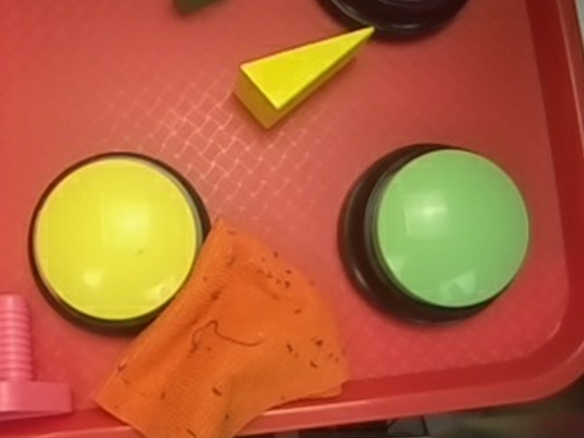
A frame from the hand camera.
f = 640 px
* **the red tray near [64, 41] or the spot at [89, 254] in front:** The spot at [89, 254].
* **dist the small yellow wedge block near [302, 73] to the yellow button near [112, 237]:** 11.3 centimeters.
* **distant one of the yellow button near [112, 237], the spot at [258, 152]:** The spot at [258, 152].
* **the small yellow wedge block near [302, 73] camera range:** 30.0 centimeters.
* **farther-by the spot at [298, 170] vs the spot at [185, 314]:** 4.6 centimeters.
